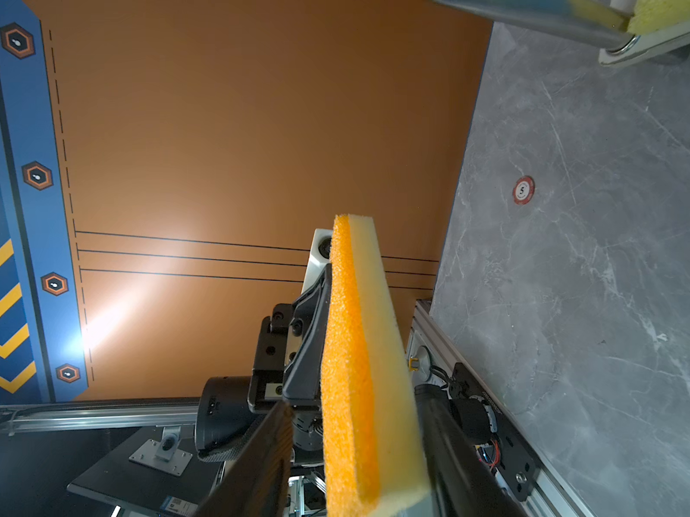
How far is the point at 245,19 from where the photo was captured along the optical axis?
511mm

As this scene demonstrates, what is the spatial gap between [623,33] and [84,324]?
0.934 metres

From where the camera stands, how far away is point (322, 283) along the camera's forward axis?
0.171 meters

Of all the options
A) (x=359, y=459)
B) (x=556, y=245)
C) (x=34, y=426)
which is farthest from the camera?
(x=34, y=426)

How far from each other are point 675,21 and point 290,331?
35.9cm

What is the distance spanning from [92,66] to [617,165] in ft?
2.556

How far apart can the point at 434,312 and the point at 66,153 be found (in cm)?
77.2

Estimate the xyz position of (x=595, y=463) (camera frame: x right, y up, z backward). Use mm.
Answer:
(271, -207, -308)

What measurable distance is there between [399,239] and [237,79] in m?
0.451

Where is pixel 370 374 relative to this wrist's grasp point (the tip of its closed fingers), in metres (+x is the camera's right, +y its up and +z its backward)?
(0.006, 0.010, -0.007)

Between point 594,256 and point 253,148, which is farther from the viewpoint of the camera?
point 253,148

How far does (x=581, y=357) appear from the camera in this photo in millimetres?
328

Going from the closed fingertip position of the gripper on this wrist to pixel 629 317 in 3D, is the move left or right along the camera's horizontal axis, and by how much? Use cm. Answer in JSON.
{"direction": "right", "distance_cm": 28.5}

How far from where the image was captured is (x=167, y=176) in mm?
573

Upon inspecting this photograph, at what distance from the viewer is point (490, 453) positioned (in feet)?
1.459

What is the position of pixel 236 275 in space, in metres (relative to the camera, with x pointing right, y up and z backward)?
(-0.240, -0.034, -0.657)

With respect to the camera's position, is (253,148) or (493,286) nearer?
(493,286)

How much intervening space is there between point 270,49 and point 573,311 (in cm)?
61.9

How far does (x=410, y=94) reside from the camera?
0.588 metres

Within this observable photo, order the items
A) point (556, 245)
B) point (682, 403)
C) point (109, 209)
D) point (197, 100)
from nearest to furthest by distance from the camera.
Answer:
point (682, 403) → point (556, 245) → point (197, 100) → point (109, 209)

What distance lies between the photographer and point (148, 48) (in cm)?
50.4

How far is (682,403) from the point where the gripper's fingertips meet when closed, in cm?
33.2

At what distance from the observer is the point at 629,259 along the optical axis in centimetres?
28.5

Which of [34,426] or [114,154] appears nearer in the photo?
[114,154]

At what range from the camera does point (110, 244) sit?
59.5cm

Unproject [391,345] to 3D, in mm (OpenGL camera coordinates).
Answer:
(18, -31, -110)

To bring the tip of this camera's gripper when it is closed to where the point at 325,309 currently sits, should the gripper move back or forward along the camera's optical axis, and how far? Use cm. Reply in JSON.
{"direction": "forward", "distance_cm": 6.5}
